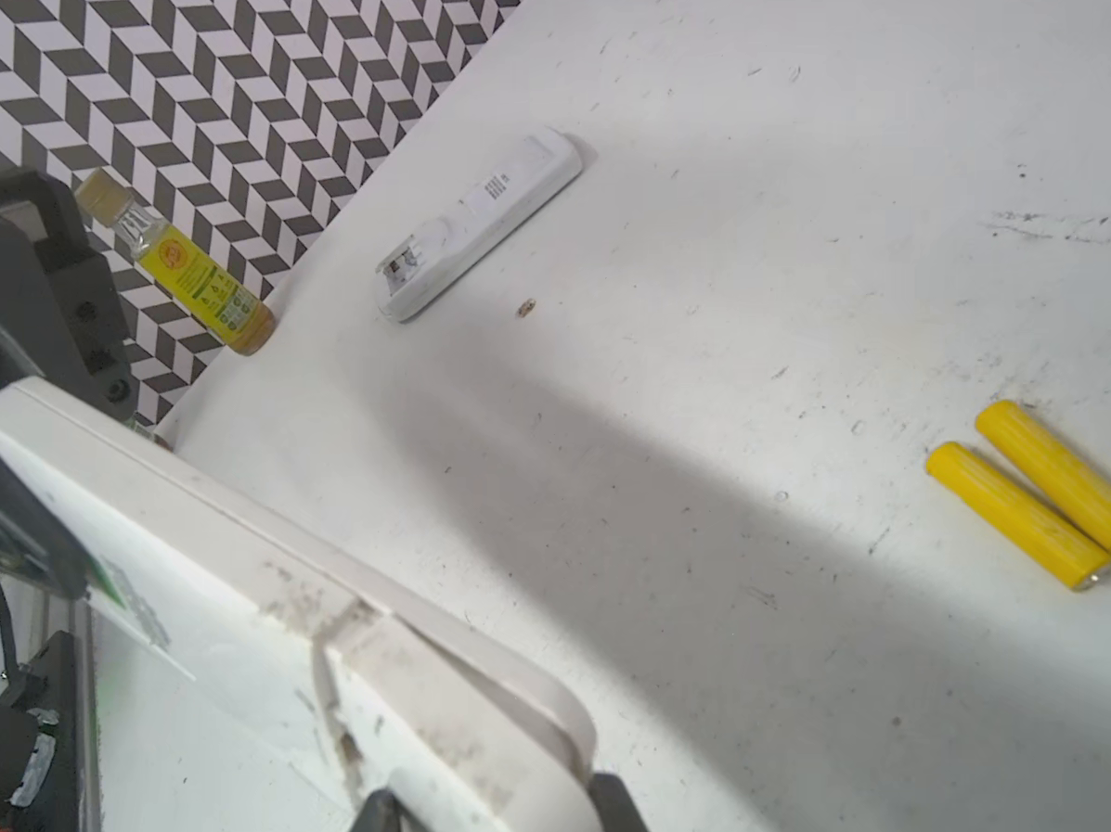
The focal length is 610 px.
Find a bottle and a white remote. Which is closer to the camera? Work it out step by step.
Bottle: pixel (160, 248), depth ≈ 45.9 cm
White remote: pixel (450, 240), depth ≈ 38.8 cm
Comparison: 38.8 < 45.9
Closer: white remote
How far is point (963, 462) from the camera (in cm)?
16.2
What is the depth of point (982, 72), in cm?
23.8
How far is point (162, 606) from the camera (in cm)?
11.2
